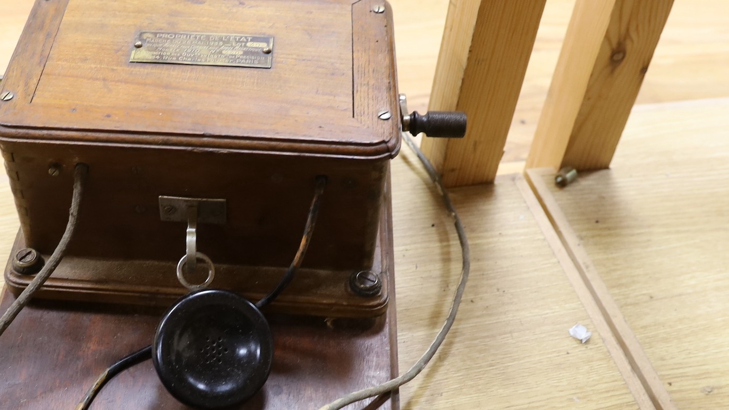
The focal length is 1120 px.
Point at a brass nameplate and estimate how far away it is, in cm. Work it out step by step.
Position in the image: (203, 49)
Endpoints: (130, 48), (273, 51)
Size in the image = sqrt((273 - 130)^2 + (51 - 48)^2) = 143 px
Physical size ≈ 8.6 cm
Depth = focal length * physical size / size in the image = 1120 * 8.6 / 143 = 67.4 cm
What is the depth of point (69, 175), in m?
0.646
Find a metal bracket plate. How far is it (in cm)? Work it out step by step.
Position in the image: (203, 205)
Endpoints: (159, 208), (226, 211)
Size in the image = sqrt((226 - 159)^2 + (211 - 208)^2) = 67 px
Physical size ≈ 3.9 cm
Depth = focal length * physical size / size in the image = 1120 * 3.9 / 67 = 65.2 cm
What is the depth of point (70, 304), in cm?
70.6
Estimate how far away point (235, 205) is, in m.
0.652
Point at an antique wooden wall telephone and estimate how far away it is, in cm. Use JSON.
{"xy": [205, 318], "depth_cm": 64.4}
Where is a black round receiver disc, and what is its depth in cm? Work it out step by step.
Position in the image: (213, 350)
Endpoints: (162, 381), (265, 318)
Size in the image = sqrt((265 - 162)^2 + (381 - 318)^2) = 121 px
Physical size ≈ 6.9 cm
Depth = focal length * physical size / size in the image = 1120 * 6.9 / 121 = 63.9 cm
